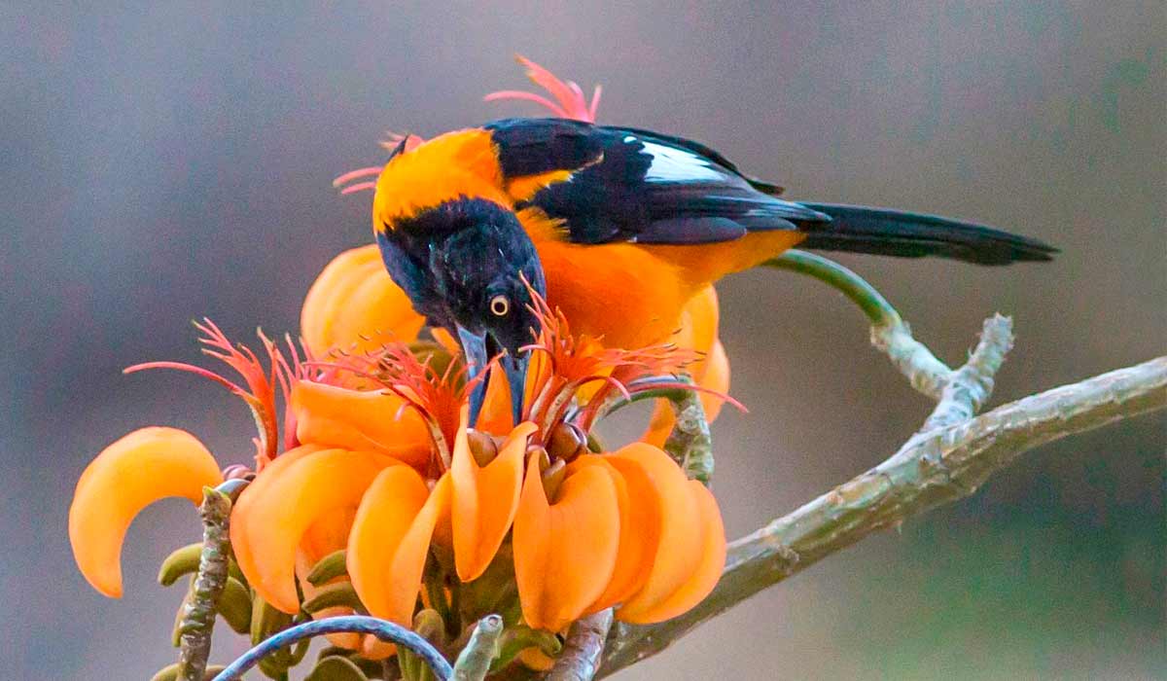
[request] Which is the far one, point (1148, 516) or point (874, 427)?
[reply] point (874, 427)
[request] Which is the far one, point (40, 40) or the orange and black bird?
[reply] point (40, 40)
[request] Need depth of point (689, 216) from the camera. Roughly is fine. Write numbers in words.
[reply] four hundred eighty-four millimetres
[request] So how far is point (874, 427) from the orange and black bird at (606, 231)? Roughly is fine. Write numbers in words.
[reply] one hundred eighty-two millimetres
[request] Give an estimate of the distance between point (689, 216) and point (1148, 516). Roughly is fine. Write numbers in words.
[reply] one hundred sixty-eight millimetres
